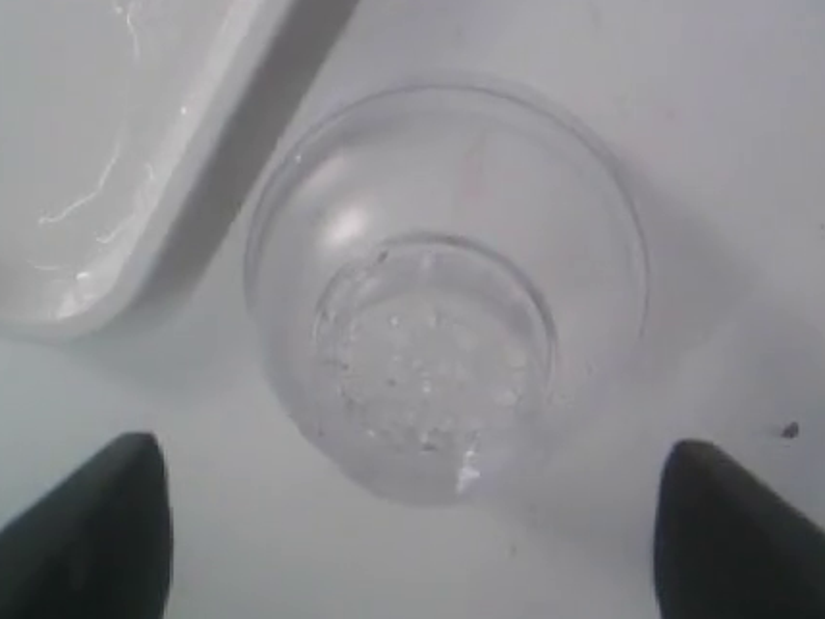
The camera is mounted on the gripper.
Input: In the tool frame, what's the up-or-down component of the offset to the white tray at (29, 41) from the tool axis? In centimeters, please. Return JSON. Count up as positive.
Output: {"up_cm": 4.9}
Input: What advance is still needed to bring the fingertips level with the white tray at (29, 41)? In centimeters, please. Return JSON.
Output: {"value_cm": 11.5}
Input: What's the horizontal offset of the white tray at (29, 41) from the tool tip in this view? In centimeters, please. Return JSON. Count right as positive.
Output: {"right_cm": -8.2}
